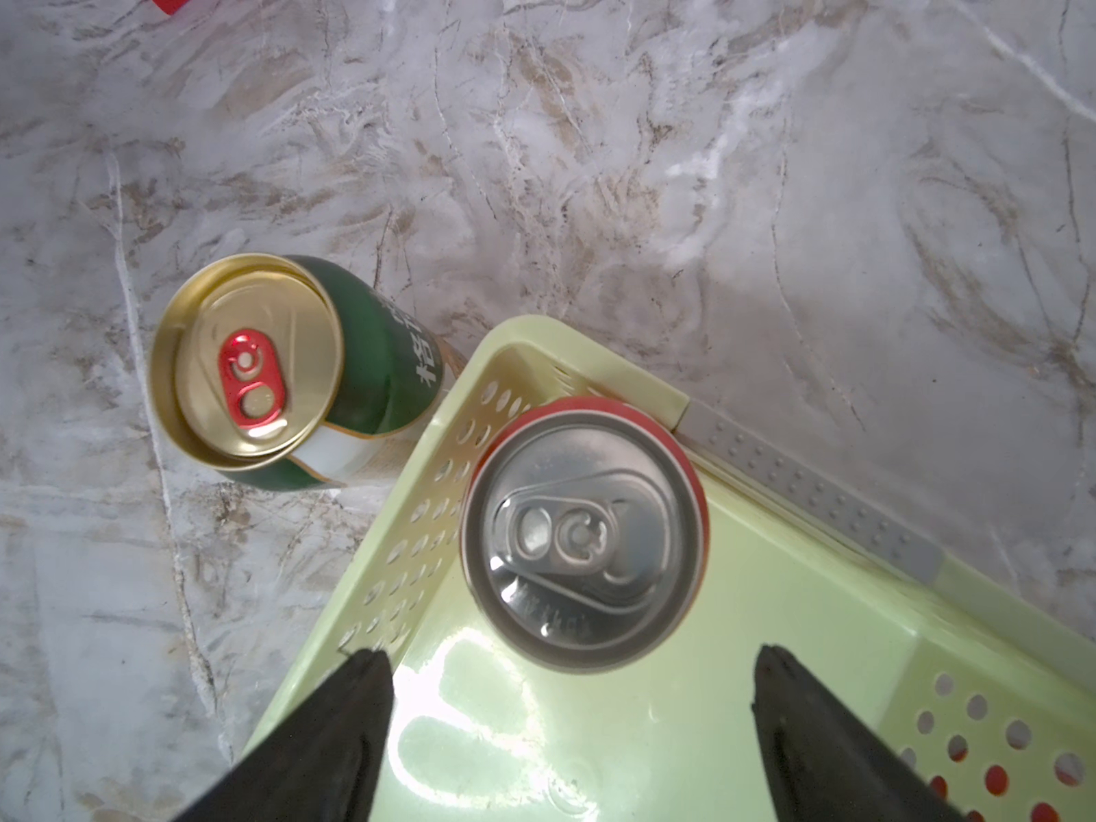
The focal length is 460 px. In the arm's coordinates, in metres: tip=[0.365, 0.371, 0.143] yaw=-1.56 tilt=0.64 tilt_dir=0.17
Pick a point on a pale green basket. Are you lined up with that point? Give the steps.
Pale green basket: at (954, 669)
Where the gripper would land, going straight down: (579, 660)
Gap right in the image ≈ 0.132 m
Gap up in the image ≈ -0.026 m
Image right, in the arm's axes = (cos(yaw), sin(yaw)) = (cos(-1.56), sin(-1.56)) = (0.011, -1.000)
Image up, in the arm's axes = (-sin(yaw), cos(yaw)) = (1.000, 0.011)
Move = gap right · image right + gap up · image up = 0.132 · (0.011, -1.000) + (-0.026) · (1.000, 0.011) = (-0.025, -0.132) m
Target = tip + move = (0.365, 0.371) + (-0.025, -0.132) = (0.340, 0.239) m
Distance to move = √((-0.025)² + (-0.132)²) = 0.134 m
Lined up (within 0.02 m)? 0.134 ≥ 0.02, so no
